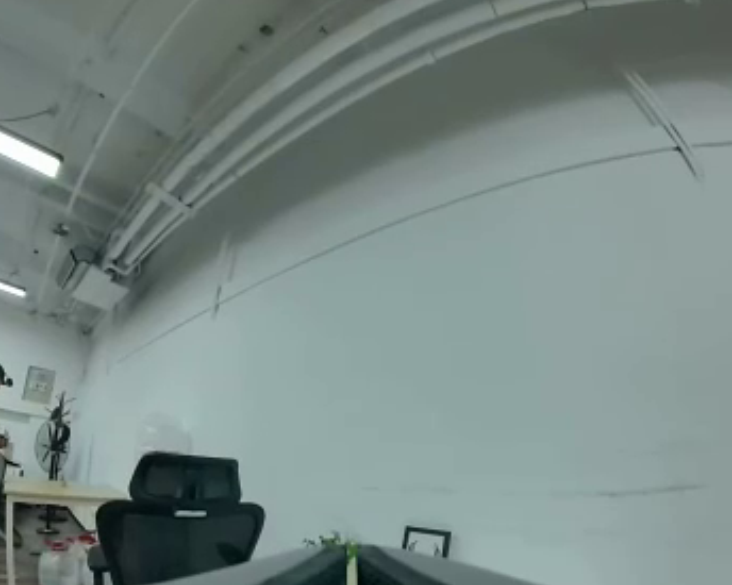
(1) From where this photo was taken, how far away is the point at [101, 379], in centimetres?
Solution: 362.1 centimetres
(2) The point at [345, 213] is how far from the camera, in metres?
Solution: 1.730 metres
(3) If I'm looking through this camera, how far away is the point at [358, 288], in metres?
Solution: 1.431 metres
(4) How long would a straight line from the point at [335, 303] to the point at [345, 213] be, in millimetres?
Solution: 529 millimetres
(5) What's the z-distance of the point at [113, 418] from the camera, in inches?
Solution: 110.1 inches
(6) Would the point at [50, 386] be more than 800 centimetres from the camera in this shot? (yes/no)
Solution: no
